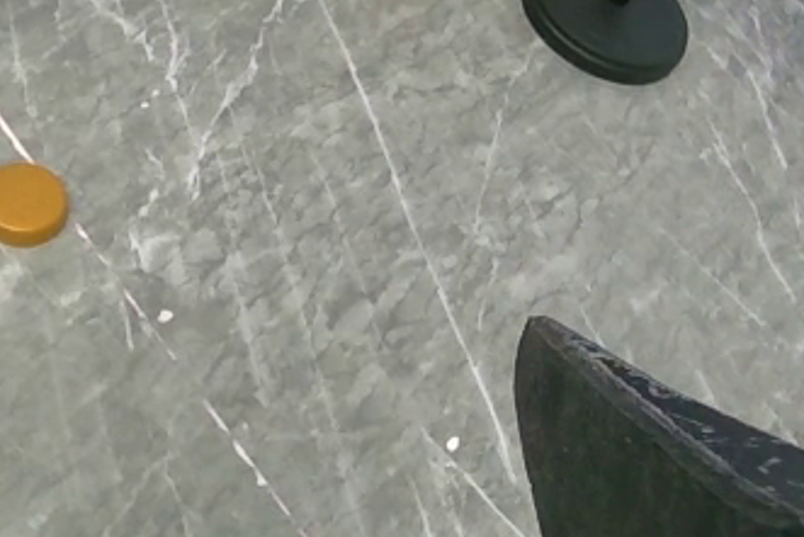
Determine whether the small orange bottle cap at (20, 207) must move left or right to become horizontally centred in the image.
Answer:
right
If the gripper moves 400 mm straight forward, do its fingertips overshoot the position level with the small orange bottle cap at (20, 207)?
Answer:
Yes
